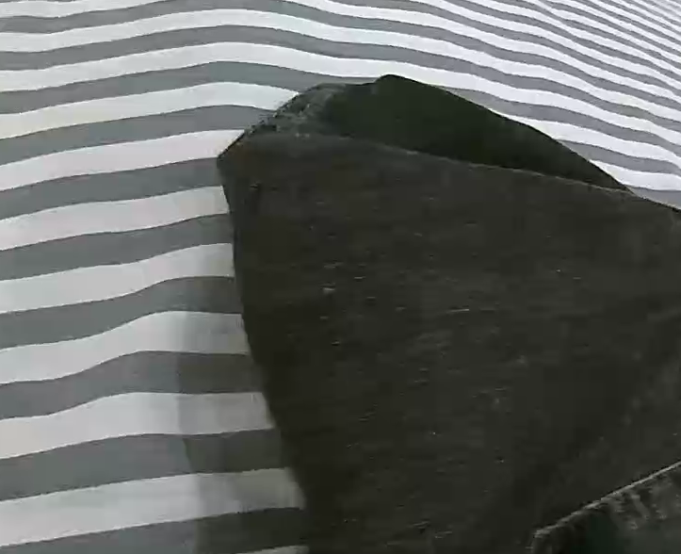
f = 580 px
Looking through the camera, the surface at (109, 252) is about 12 cm away.
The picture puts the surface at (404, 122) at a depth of 15 cm.
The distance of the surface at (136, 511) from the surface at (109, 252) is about 6 cm.
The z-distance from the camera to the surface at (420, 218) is 13 cm.
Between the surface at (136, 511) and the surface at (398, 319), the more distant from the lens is the surface at (398, 319).
